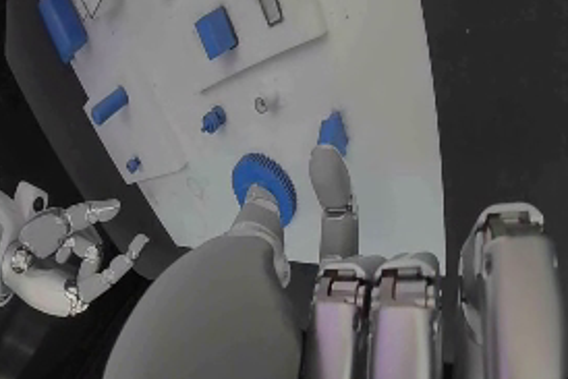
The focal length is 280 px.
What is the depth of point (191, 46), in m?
0.178
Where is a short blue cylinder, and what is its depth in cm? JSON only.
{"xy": [110, 104], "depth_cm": 21.8}
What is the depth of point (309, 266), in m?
0.277
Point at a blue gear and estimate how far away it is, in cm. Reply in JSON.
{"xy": [251, 170], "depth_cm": 21.9}
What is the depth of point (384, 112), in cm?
15.8
